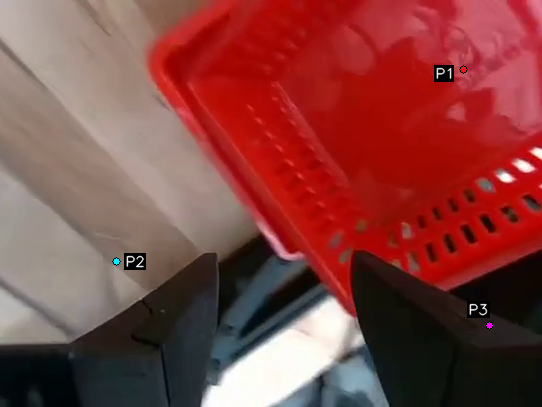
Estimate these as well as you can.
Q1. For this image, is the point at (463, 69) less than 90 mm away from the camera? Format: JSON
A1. {"result": false}

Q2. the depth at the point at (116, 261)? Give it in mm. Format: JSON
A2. {"result_mm": 222}

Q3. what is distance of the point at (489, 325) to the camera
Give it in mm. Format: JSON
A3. {"result_mm": 65}

